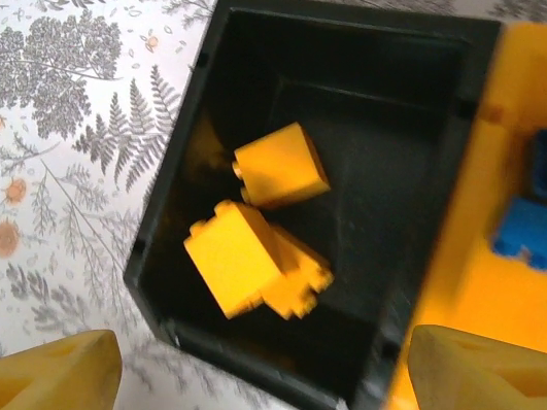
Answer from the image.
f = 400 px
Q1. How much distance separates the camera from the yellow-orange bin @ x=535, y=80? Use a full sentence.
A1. In this image, the depth of the yellow-orange bin @ x=535, y=80 is roughly 15.1 cm.

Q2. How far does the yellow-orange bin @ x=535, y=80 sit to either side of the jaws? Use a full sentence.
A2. Taken left-right from the claw, the yellow-orange bin @ x=535, y=80 is located 10.4 cm to the right.

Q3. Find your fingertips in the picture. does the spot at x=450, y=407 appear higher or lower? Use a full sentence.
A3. In the picture, the spot at x=450, y=407 appears lower than the fingertips.

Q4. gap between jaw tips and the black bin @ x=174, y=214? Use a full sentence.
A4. The black bin @ x=174, y=214 sits 10.7 cm from the gripper's fingertips.

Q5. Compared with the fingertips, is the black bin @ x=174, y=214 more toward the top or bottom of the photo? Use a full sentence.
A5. The black bin @ x=174, y=214 is nearer the top of the photo than the fingertips.

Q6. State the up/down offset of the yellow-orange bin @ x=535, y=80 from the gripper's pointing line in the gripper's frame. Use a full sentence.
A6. The gripper's vertical error to the yellow-orange bin @ x=535, y=80, expressed in its own frame, is 4.7 cm up.

